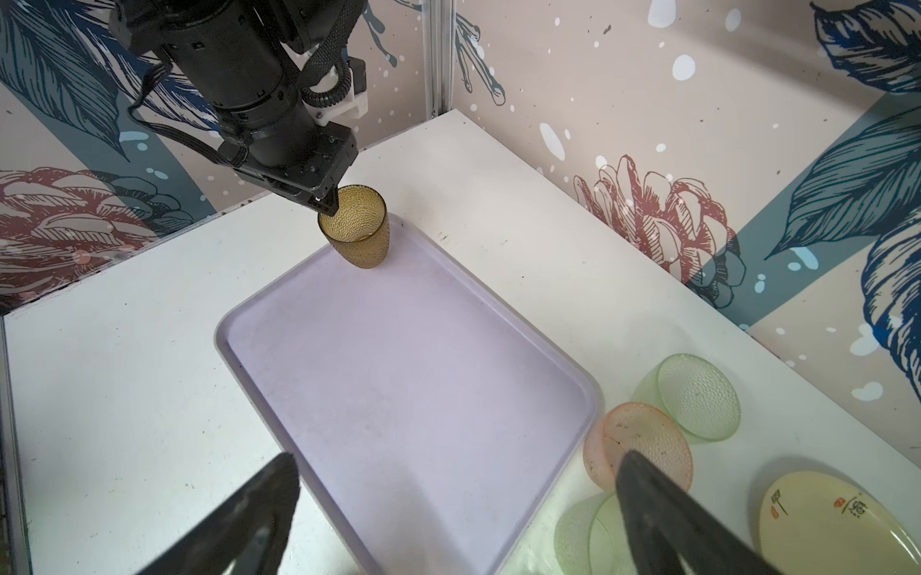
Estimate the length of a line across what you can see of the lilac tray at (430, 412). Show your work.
Real size: about 38.6 cm
Edges: (324, 247), (518, 537)
Apparent size = sqrt((518 - 324)^2 + (537 - 247)^2) = 349 px
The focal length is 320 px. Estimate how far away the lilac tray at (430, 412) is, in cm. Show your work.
Depth = focal length * real size / apparent size = 320 * 38.6 / 349 = 35.4 cm
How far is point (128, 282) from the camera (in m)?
0.415
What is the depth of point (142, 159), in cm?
43.8
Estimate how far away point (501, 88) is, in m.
0.557
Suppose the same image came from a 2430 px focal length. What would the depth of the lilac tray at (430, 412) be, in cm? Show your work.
Depth = focal length * real size / apparent size = 2430 * 38.6 / 349 = 268.8 cm
